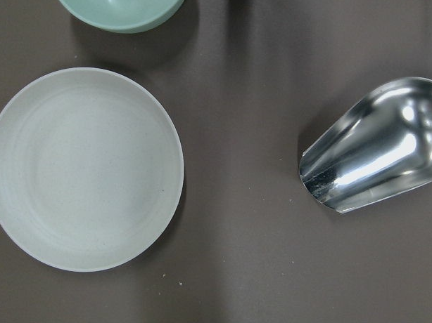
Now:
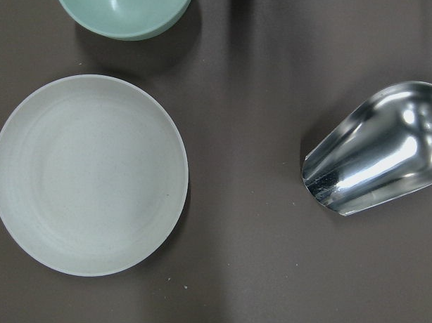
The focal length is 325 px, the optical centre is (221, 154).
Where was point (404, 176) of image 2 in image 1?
[402, 173]
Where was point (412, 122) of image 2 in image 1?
[411, 119]
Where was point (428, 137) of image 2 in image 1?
[428, 135]
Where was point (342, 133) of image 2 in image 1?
[340, 129]
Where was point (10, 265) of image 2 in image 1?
[4, 259]
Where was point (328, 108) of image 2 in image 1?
[327, 104]
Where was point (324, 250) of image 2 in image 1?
[320, 247]
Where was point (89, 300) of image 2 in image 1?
[83, 296]
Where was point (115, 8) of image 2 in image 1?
[110, 0]
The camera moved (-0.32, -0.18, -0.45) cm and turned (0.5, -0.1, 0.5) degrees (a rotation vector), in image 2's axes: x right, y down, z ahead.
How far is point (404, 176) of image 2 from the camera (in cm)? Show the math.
Same point in image 1: (402, 173)
Lens distortion: small
Corrected for the turn = (402, 173) rotated by (-0.5, 0.1, -0.5) degrees = (403, 174)
Shift in y = 174 - 176 = -2 px, too small to triangulate
Depth by eye ≈ 30.8 cm
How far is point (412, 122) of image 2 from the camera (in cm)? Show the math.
Same point in image 1: (411, 119)
Lens distortion: small
Corrected for the turn = (411, 119) rotated by (-0.5, 0.1, -0.5) degrees = (411, 120)
Shift in y = 120 - 122 = -2 px, too small to triangulate
Depth by eye ≈ 30.6 cm
